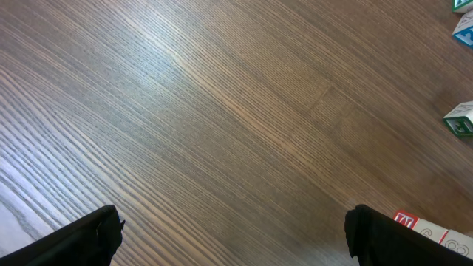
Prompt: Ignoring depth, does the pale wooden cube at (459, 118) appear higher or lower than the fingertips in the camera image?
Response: higher

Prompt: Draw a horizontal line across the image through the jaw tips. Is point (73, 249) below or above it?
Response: below

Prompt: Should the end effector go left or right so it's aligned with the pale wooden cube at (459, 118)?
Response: right

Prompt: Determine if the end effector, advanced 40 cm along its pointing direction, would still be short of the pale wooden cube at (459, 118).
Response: no

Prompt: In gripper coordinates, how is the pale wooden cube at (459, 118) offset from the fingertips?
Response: right by 25.3 cm / down by 3.2 cm / forward by 18.1 cm

